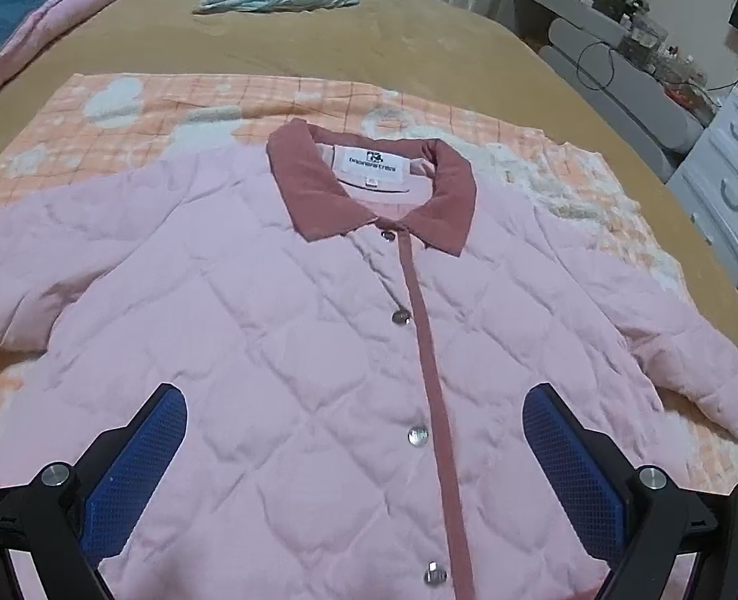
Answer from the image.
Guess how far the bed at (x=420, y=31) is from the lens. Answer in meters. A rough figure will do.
0.92 meters
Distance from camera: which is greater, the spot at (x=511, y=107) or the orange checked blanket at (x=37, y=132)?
The spot at (x=511, y=107)
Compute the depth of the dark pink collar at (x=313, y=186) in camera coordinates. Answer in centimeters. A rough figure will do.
39 centimeters
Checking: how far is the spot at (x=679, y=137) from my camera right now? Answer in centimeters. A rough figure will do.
116 centimeters
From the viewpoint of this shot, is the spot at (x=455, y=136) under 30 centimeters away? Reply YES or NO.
NO
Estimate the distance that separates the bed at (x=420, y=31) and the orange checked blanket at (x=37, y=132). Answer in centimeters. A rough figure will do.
94 centimeters
